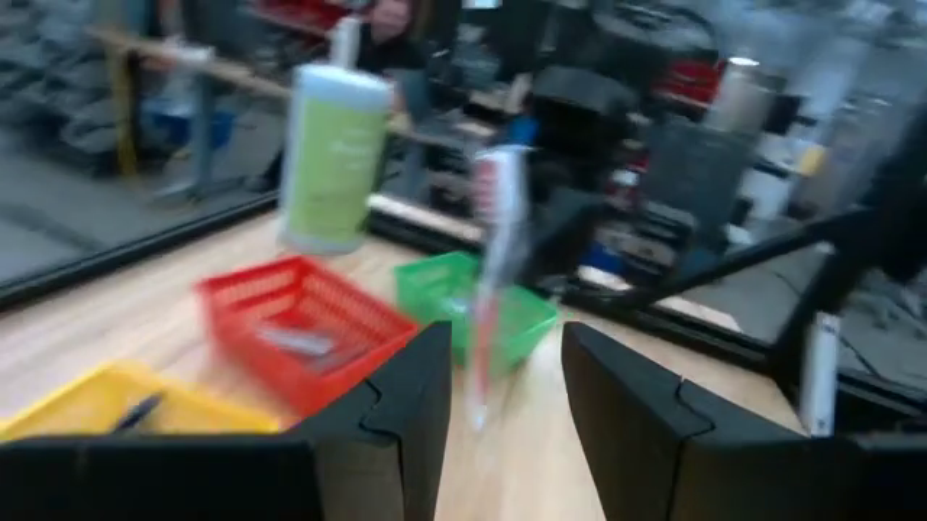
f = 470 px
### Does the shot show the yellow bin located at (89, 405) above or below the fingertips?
Below

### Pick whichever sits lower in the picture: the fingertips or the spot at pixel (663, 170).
The fingertips

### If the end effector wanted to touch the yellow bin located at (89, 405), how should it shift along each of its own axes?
Left 22.4 cm / down 10.9 cm / forward 12.1 cm

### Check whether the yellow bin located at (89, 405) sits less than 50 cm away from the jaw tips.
Yep

